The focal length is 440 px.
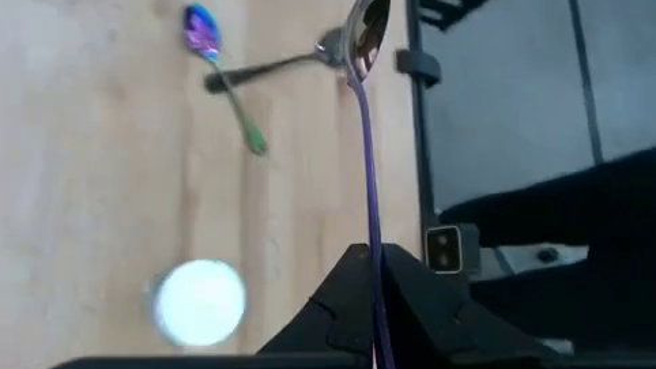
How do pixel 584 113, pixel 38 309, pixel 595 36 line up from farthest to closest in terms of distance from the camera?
pixel 595 36
pixel 584 113
pixel 38 309

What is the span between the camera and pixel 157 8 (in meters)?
0.366

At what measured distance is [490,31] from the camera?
73.21 inches

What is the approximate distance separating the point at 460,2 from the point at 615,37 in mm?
2135

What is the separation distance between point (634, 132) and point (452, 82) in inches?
46.42

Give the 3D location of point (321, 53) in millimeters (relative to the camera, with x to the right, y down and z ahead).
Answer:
(-6, -127, 427)

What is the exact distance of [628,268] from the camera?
2.811 feet

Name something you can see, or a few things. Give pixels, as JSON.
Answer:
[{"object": "spoon", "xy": [364, 136]}]

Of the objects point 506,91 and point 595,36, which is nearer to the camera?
point 506,91

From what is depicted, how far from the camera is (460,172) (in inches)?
63.33

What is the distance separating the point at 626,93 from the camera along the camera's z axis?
223.5cm

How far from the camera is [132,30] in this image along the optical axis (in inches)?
13.91

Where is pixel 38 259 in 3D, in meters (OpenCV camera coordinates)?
(-0.193, 0.050, 0.292)

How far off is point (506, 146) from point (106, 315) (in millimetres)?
1701

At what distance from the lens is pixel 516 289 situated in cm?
105.7

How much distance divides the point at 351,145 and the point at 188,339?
249 millimetres

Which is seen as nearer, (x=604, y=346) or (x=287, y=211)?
(x=287, y=211)

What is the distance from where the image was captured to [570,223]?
3.263ft
